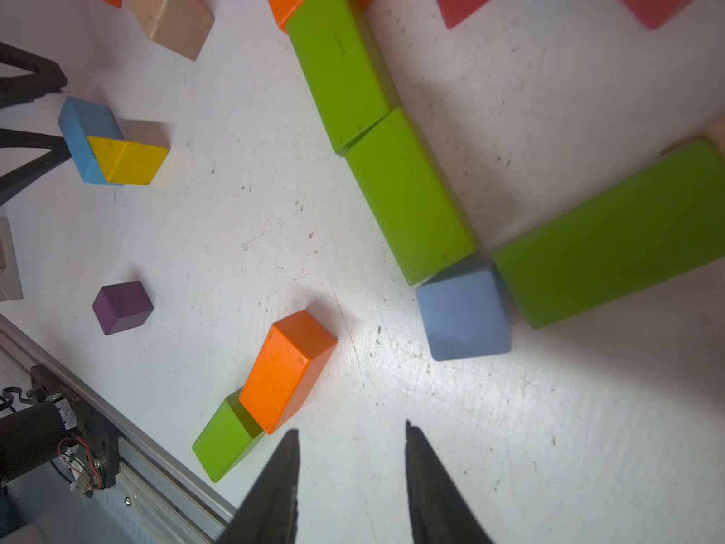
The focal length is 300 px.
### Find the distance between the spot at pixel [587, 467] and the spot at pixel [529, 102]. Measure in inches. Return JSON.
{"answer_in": 5.8}

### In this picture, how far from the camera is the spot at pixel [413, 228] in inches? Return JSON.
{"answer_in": 4.9}

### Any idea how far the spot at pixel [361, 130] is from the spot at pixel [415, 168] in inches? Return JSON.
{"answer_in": 1.1}

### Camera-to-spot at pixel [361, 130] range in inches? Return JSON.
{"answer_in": 5.0}

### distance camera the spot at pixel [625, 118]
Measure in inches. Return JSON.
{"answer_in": 4.5}

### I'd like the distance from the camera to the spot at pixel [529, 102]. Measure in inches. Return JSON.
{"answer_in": 5.0}

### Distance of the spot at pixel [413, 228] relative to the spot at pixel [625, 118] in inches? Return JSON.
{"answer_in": 3.3}

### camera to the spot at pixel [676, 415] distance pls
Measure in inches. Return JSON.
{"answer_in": 4.6}

